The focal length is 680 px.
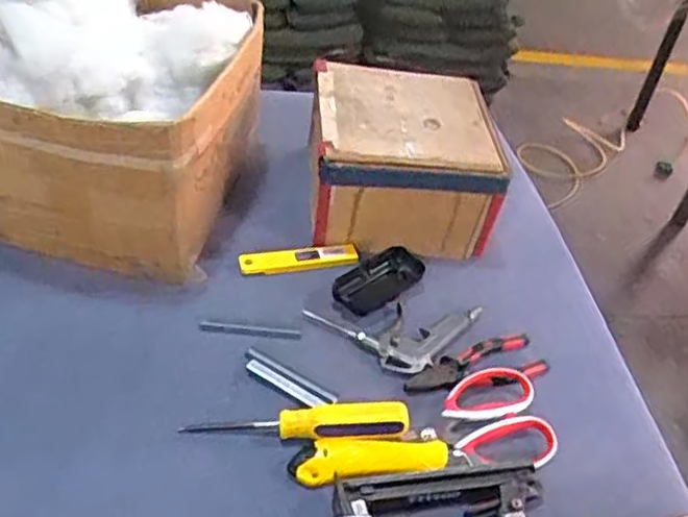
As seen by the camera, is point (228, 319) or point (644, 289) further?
point (644, 289)

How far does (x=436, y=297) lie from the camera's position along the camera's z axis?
0.743 m

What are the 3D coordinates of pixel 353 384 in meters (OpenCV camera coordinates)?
(0.010, 0.121, 0.652)

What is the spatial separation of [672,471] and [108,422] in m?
0.532

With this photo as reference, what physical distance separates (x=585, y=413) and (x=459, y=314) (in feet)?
0.522

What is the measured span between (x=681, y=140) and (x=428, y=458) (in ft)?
7.065

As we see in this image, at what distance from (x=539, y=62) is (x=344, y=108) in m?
1.920

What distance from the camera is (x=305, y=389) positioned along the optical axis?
639 mm

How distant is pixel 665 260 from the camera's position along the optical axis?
6.680 ft

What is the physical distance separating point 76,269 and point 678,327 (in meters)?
1.622

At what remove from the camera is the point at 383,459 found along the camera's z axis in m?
0.586

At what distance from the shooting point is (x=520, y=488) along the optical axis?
1.886 feet

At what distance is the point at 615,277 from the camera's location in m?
2.029

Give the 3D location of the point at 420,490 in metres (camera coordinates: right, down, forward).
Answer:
(0.064, 0.193, 0.562)

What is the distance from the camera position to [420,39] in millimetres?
1758

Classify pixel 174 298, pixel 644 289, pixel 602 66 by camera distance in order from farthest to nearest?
pixel 602 66, pixel 644 289, pixel 174 298

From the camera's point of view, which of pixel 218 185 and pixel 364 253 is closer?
pixel 218 185

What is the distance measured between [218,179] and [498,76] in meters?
1.547

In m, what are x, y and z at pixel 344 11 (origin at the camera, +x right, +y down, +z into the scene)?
(0.001, -0.632, 1.736)

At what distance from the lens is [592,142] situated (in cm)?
241.0

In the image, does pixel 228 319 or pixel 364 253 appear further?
pixel 364 253

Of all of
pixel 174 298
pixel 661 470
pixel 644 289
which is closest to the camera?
pixel 661 470

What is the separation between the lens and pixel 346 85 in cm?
81.0
